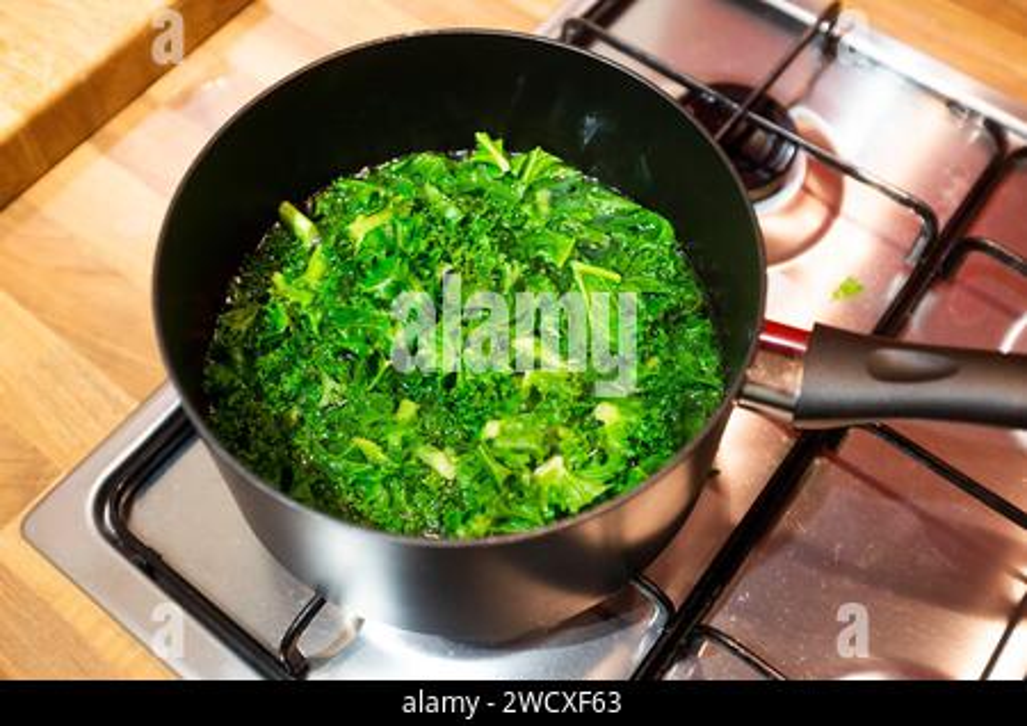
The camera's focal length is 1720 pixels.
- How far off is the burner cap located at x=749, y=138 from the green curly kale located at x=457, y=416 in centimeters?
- about 17.4 cm
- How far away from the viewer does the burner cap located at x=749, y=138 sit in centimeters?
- about 67.4 cm
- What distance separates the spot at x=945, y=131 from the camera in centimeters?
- about 68.5 cm
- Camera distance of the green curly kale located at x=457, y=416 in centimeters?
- about 59.3 cm
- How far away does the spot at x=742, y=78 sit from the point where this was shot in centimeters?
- about 69.6 cm
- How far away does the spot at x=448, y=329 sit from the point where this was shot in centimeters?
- about 60.5 cm
